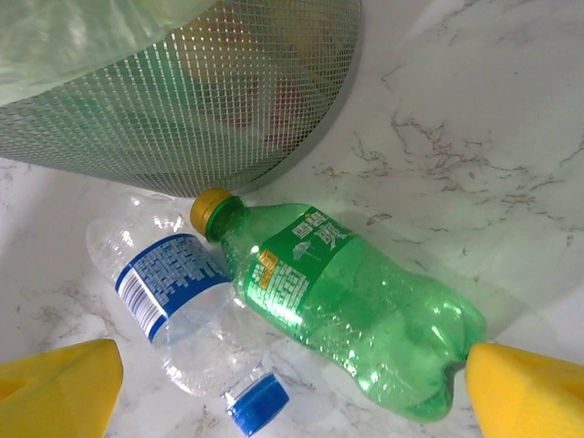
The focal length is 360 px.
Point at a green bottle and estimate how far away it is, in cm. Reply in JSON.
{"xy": [347, 311], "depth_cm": 15.2}
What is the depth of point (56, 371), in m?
0.07
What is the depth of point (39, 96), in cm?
10.0
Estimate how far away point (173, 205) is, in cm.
26.9
